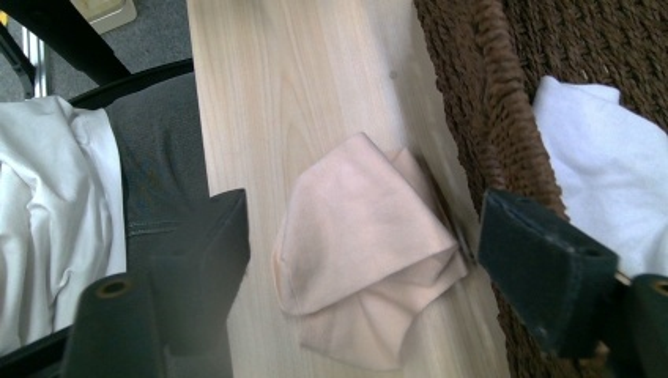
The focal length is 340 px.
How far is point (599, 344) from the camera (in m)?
0.07
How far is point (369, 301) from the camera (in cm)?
21.0
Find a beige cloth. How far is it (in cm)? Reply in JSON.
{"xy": [367, 259], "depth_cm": 19.4}
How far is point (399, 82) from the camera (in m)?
0.24
